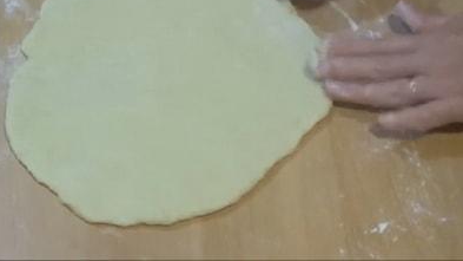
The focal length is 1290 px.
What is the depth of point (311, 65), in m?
1.149
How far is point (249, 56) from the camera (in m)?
1.161
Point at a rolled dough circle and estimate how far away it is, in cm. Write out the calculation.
Pixel: (159, 87)
Edge pixels: (8, 132), (315, 43)
Apparent size = sqrt((315 - 8)**2 + (132 - 43)**2) = 320 px
Physical size ~ 28.0 cm
Depth = focal length * physical size / apparent size = 1290 * 28.0 / 320 = 112.9 cm
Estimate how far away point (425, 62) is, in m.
1.119
